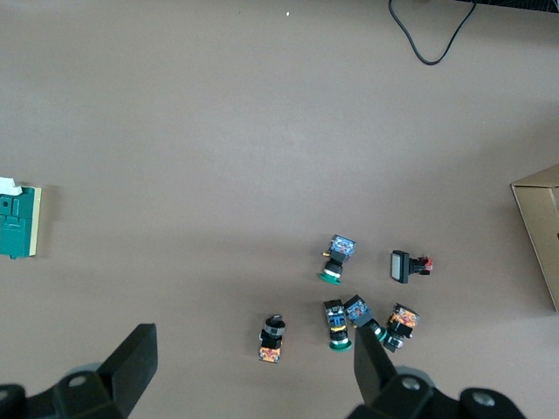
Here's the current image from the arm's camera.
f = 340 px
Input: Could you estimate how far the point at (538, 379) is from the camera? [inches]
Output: 23.2
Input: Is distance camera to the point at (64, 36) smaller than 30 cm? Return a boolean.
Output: False
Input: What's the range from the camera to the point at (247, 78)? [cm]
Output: 56.1
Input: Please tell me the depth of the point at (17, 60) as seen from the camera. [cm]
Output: 56.7
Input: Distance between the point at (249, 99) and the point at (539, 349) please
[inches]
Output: 26.0
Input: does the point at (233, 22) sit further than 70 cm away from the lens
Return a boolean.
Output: False
